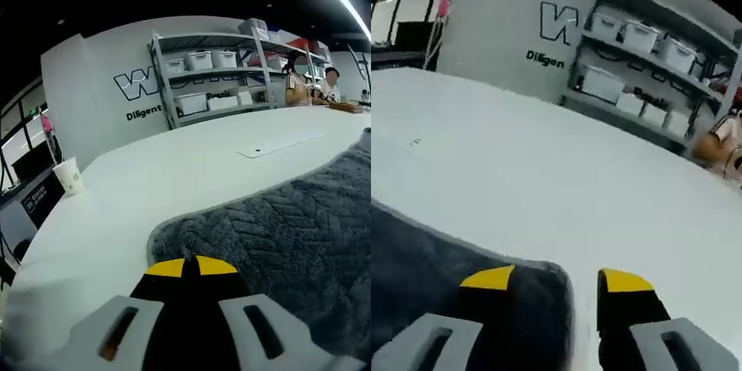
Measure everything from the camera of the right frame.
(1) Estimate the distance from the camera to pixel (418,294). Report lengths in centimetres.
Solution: 9.1
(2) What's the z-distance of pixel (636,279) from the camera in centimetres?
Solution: 9.5
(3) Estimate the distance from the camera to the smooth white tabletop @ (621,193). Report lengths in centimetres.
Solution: 29.9
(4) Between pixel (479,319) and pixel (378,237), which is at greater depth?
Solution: pixel (378,237)
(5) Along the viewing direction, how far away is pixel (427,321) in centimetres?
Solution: 5.5
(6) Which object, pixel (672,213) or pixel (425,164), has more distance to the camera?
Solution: pixel (672,213)
